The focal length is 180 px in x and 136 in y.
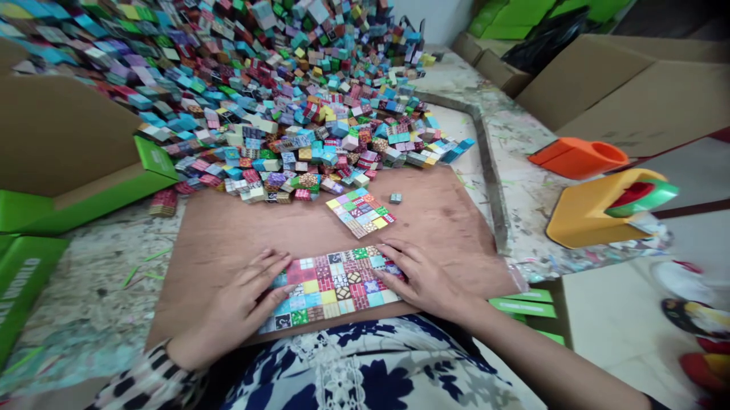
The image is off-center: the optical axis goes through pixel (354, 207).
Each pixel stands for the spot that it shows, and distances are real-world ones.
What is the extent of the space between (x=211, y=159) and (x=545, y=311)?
3.498 feet

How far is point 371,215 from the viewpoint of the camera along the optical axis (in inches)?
12.20

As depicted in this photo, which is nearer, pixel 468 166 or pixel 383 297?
pixel 383 297

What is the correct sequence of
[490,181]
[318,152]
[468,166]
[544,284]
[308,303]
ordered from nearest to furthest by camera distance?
1. [308,303]
2. [318,152]
3. [490,181]
4. [468,166]
5. [544,284]

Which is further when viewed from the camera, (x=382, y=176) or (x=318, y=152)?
(x=382, y=176)

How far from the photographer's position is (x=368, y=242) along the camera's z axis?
0.304m

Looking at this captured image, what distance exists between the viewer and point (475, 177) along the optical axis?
405 mm

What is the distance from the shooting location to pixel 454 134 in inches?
19.09

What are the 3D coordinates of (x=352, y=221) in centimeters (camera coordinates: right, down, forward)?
(-0.4, 3.2, 30.3)

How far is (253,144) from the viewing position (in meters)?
0.302

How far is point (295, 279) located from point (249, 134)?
303 millimetres

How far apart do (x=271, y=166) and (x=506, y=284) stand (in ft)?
1.522

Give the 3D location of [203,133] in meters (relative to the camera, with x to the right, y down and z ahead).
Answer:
(-0.263, -0.170, 0.316)

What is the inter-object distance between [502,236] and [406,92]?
0.588 metres

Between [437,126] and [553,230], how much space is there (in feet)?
1.275

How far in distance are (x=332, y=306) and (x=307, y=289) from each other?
0.043 metres

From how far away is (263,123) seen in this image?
29.8cm

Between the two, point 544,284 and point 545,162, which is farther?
point 544,284

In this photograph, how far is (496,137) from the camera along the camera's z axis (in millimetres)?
485

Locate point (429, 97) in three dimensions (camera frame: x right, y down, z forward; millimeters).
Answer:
(216, -421, 524)

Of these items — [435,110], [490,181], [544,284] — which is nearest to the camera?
[490,181]

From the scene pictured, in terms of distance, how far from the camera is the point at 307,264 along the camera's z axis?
26.4 cm

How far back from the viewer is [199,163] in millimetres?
297
